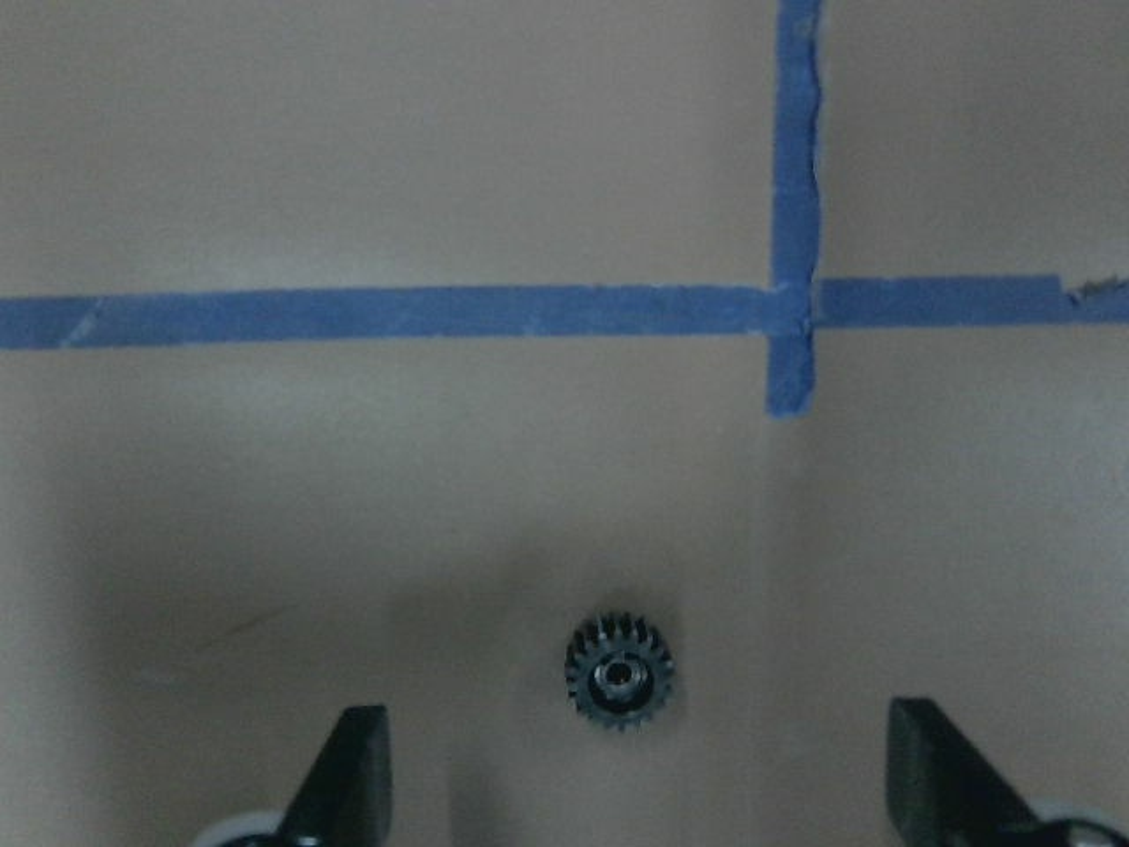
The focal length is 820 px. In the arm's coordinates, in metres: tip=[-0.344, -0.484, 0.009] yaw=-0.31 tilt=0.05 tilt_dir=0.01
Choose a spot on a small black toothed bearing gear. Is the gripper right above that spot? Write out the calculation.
Small black toothed bearing gear: pixel (618, 662)
Going straight down, the gripper lands at: (629, 705)
Offset right in the image ≈ -0.001 m
Offset up in the image ≈ 0.008 m
Image right, in the arm's axes = (cos(yaw), sin(yaw)) = (cos(-0.31), sin(-0.31)) = (0.952, -0.305)
Image up, in the arm's axes = (-sin(yaw), cos(yaw)) = (0.305, 0.952)
Move = offset right × image right + offset up × image up = -0.001 × (0.952, -0.305) + 0.008 × (0.305, 0.952) = (0.001, 0.008) m
Target = tip + move = (-0.344, -0.484) + (0.001, 0.008) = (-0.343, -0.476) m
Length of the move = √(0.001² + 0.008²) = 0.008 m
Lined up (within 0.02 m)? 0.008 < 0.02, so yes
